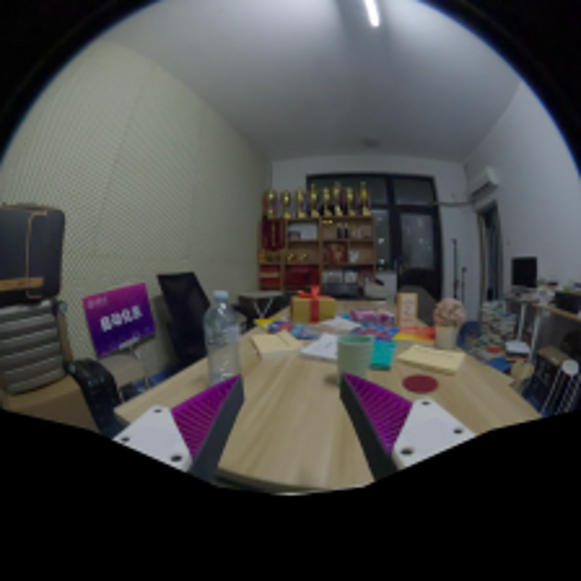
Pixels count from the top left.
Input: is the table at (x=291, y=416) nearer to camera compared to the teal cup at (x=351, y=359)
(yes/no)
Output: Yes
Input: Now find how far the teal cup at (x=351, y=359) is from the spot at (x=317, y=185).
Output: Estimated: 386.5 cm.
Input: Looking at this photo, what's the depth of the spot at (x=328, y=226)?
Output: 363.4 cm.
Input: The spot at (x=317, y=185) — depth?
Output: That's 374.5 cm.
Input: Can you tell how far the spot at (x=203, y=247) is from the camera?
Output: 237.3 cm from the camera.
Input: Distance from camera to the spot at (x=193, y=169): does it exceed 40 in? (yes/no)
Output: Yes
